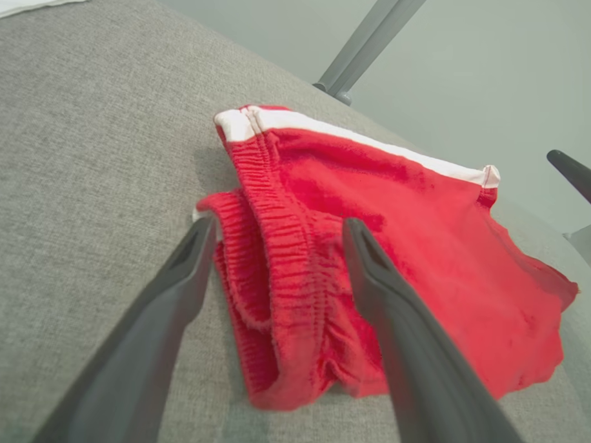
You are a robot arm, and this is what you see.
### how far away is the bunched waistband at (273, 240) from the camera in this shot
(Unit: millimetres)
approximately 118 mm

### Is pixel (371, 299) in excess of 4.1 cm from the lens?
yes

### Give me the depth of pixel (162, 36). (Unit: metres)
approximately 0.204 m

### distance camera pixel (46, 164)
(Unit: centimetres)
approximately 11.5 cm

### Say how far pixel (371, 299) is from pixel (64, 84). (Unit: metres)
approximately 0.165 m

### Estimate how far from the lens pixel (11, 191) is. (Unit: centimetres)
approximately 10.3 cm

